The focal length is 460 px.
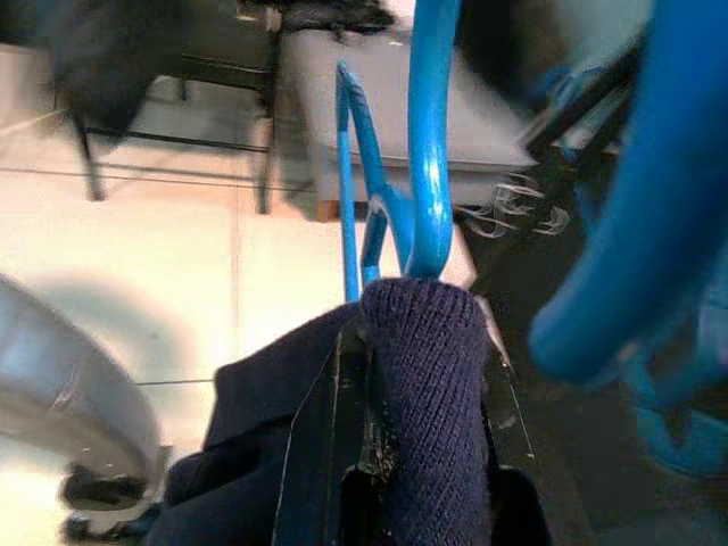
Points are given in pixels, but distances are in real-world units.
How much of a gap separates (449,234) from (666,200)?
3.3 centimetres

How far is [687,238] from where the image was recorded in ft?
0.23

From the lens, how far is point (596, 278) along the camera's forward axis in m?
0.08

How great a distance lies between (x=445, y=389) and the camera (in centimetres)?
6.5

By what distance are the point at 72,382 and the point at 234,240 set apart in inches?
29.03

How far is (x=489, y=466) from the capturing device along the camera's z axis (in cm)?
7.0

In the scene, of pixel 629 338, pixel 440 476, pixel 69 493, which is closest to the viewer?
pixel 440 476

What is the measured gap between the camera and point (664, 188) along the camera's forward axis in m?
0.07

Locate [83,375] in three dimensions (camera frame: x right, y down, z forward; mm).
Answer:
(-222, 86, 364)

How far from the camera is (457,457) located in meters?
0.06

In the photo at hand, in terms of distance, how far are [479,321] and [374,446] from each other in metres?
0.03

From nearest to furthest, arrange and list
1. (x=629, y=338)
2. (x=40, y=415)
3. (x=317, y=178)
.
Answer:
(x=629, y=338) < (x=40, y=415) < (x=317, y=178)

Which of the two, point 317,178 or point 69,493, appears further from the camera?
point 317,178

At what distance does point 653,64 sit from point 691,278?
0.03m

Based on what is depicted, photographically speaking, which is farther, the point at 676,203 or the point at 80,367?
the point at 80,367

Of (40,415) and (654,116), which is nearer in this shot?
(654,116)

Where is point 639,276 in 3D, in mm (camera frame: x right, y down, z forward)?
(46, 2, 76)

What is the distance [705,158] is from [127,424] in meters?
0.46

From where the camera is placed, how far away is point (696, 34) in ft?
0.21

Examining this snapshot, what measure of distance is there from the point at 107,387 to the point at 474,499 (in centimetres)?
40.8

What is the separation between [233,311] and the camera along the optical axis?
96.0 cm

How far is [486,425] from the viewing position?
0.07 metres

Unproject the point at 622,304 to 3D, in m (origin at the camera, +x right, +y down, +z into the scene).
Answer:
(0.045, 0.006, 0.080)
